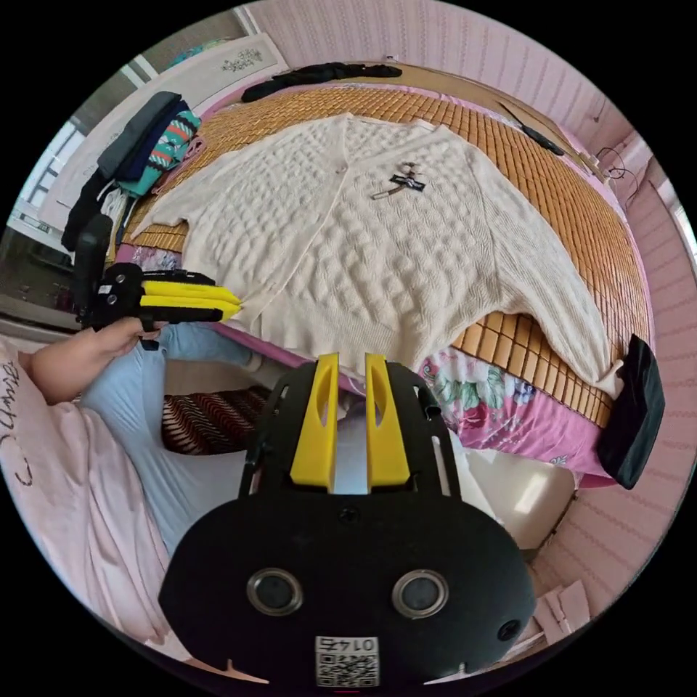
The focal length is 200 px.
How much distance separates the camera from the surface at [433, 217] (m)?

0.209 metres, roughly.

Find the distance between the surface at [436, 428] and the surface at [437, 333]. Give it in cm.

Straight line: 13.8 centimetres.

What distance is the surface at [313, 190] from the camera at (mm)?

Somewhere near 232 millimetres.

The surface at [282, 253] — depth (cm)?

Its depth is about 22.3 centimetres.

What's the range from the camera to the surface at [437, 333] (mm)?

That's 190 millimetres.

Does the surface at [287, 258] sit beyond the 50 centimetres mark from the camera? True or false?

false

